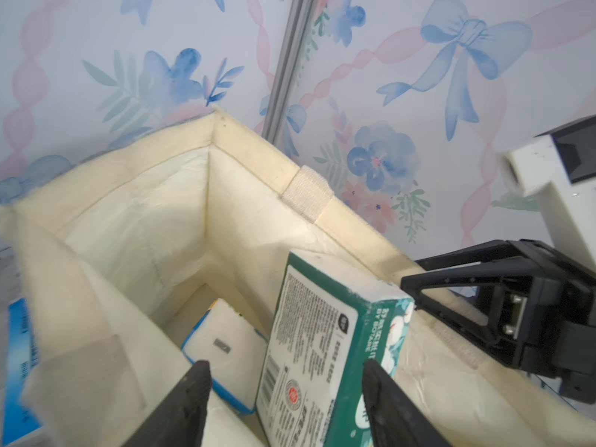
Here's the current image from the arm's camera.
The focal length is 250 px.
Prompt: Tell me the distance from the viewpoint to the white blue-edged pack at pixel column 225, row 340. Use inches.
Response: 9.7 inches, roughly.

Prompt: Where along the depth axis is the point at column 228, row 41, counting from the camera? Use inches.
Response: Close to 17.0 inches.

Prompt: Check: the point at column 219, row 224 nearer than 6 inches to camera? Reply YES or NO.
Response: NO

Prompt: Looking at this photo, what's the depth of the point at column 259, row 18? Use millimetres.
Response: 450 millimetres from the camera.

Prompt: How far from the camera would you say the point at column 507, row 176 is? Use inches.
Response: Its depth is about 6.9 inches.

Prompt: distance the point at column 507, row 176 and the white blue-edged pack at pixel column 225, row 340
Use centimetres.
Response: Approximately 26.6 centimetres.

